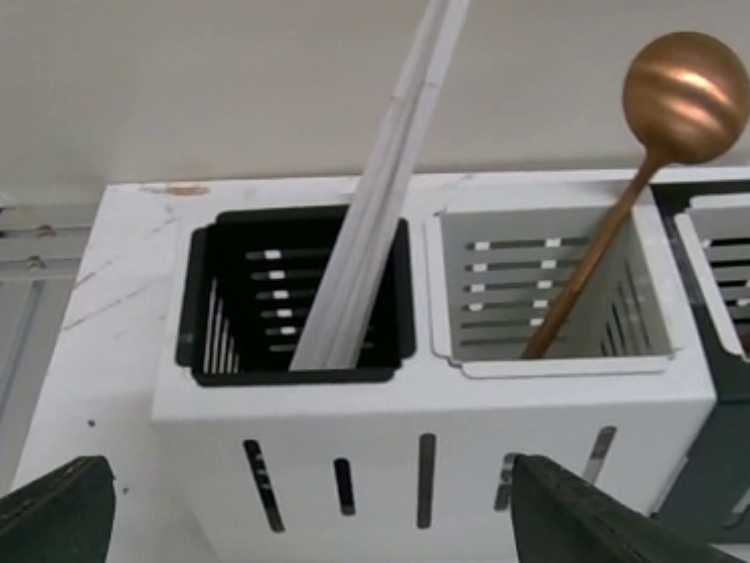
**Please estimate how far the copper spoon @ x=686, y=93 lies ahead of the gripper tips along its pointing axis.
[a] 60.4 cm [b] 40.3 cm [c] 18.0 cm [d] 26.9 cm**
c

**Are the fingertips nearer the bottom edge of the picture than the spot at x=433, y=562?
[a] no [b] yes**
a

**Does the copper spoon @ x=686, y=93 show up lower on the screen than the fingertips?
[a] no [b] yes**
a

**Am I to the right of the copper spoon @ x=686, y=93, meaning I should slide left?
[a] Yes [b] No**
b

